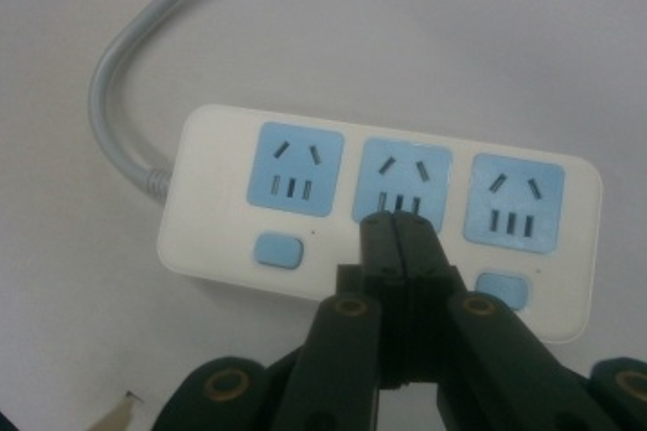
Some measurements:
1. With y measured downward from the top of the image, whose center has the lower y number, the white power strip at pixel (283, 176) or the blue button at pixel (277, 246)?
the white power strip
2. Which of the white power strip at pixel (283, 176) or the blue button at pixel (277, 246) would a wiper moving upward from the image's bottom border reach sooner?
the blue button
